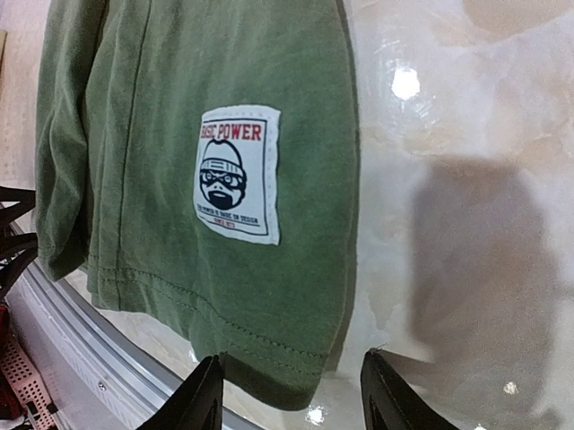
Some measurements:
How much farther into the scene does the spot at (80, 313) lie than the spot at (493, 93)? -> around 5.8 inches
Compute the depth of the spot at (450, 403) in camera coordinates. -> around 3.3 inches
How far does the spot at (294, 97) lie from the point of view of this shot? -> around 3.1 inches
